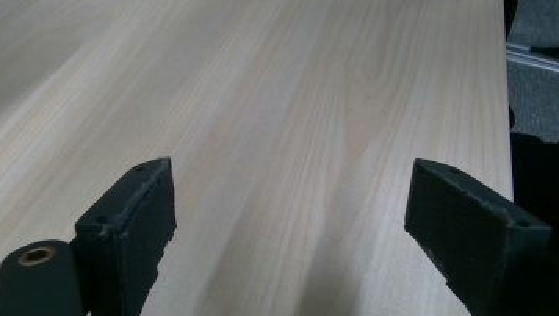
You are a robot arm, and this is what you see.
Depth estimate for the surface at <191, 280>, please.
12.5 cm
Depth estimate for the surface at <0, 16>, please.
19.7 cm
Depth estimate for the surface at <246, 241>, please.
13.4 cm
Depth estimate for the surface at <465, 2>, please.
23.1 cm
